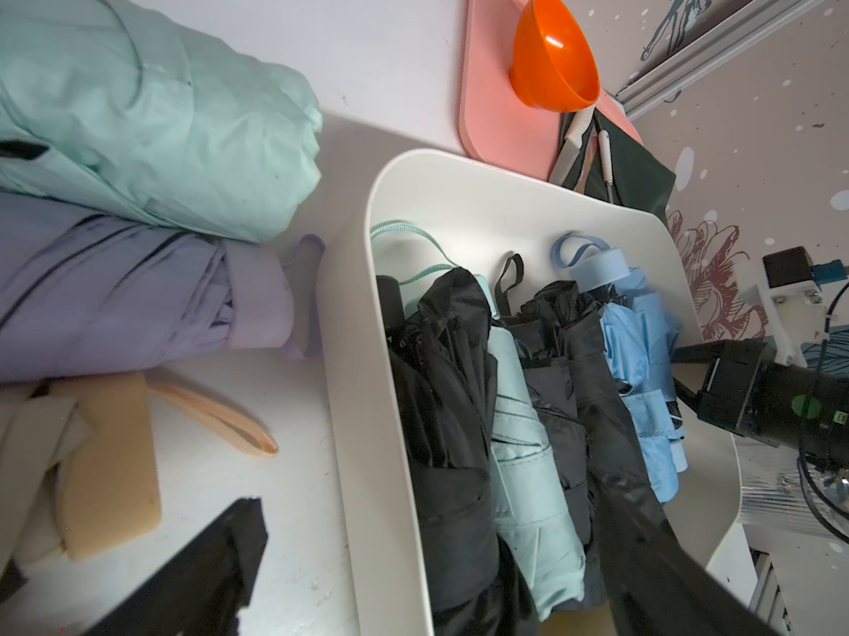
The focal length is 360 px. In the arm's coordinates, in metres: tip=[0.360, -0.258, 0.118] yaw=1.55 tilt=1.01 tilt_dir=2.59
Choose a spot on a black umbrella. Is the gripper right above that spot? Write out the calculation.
Black umbrella: at (446, 416)
Going straight down, the gripper lands at: (292, 483)
Error right in the picture ≈ 0.028 m
Error up in the picture ≈ 0.025 m
Picture right, in the arm's axes = (cos(yaw), sin(yaw)) = (cos(1.55), sin(1.55)) = (0.021, 1.000)
Picture up, in the arm's axes = (-sin(yaw), cos(yaw)) = (-1.000, 0.021)
Move = error right × picture right + error up × picture up = 0.028 × (0.021, 1.000) + 0.025 × (-1.000, 0.021) = (-0.024, 0.029) m
New position = tip + move = (0.360, -0.258) + (-0.024, 0.029) = (0.336, -0.229) m
Length of the move = √((-0.024)² + 0.029²) = 0.038 m
Lined up (within 0.02 m)? 0.038 ≥ 0.02, so no
